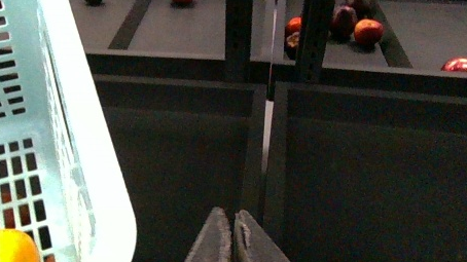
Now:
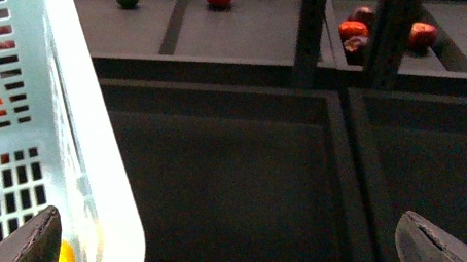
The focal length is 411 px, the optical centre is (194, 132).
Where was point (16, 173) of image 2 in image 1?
[11, 163]
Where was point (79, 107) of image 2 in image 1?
[72, 98]
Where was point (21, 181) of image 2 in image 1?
[16, 171]
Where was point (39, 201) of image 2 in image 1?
[34, 192]
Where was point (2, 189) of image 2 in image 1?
out of view
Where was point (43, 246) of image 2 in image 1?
on the gripper
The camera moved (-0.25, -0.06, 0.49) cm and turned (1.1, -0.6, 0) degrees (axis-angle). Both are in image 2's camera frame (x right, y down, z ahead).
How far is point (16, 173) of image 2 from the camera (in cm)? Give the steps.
In image 1: (11, 163)
Lens distortion: small
Without the rotation = (11, 163) rotated by (-1.1, 0.6, 0) degrees = (16, 171)
Parallax in y = 171 − 173 = -2 px, too small to triangulate
Estimated depth ≈ 39.7 cm
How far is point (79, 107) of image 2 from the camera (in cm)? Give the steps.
In image 1: (72, 98)
Lens distortion: small
Without the rotation = (72, 98) rotated by (-1.1, 0.6, 0) degrees = (77, 106)
Parallax in x = 77 − 79 = -2 px, too small to triangulate
Estimated depth ≈ 21.6 cm
